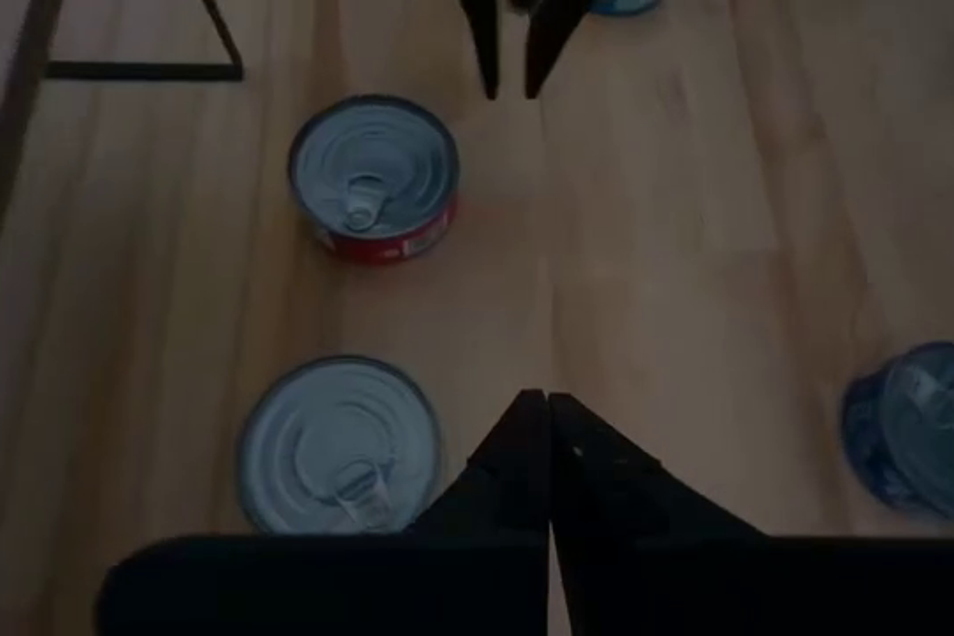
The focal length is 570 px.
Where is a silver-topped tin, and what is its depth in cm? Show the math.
Pixel: (341, 440)
Edges: (241, 444), (439, 444)
Size in the image = 439 − 241 = 198 px
Physical size ≈ 8.2 cm
Distance = focal length × physical size / size in the image = 570 × 8.2 / 198 = 23.6 cm
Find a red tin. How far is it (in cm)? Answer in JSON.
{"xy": [373, 177], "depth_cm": 28.7}
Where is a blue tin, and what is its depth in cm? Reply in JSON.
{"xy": [949, 433], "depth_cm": 26.4}
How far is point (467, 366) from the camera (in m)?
0.288
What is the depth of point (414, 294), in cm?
30.0
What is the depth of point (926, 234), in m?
0.341
